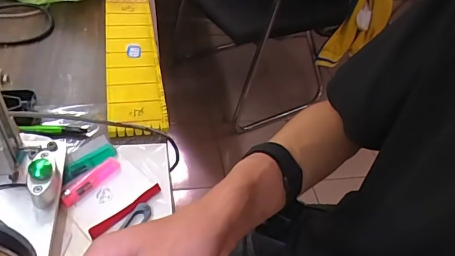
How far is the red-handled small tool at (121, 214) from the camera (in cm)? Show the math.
Opposite edges: (89, 235), (160, 187)
True size parallel to the image plane ≈ 9.6 cm
Size in pixels = √((160 − 89)² + (235 − 187)²) = 86 px
Focal length ≈ 380 px
Distance from the camera = focal length × true size ÷ size in pixels = 380 × 9.6 ÷ 86 = 42.4 cm
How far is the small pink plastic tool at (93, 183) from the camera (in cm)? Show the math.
Opposite edges: (62, 202), (117, 160)
True size parallel to the image plane ≈ 8.4 cm
Size in pixels = √((117 − 62)² + (202 − 160)²) = 69 px
Distance from the camera = focal length × true size ÷ size in pixels = 380 × 8.4 ÷ 69 = 46.3 cm
